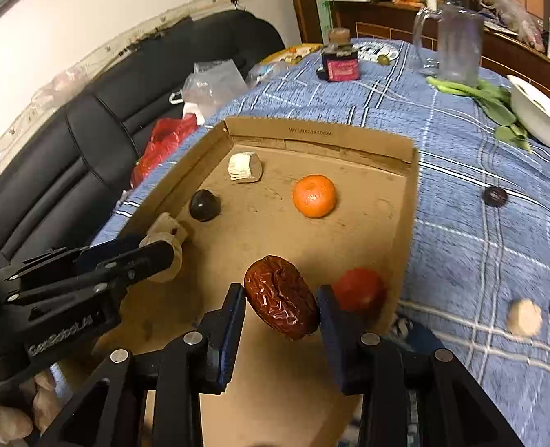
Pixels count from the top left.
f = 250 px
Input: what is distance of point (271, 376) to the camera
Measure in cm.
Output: 13.4
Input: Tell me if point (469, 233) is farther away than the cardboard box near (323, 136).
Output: no
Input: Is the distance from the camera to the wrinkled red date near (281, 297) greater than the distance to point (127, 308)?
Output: no
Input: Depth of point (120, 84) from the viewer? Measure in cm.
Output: 73.6
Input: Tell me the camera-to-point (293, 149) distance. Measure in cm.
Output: 24.9
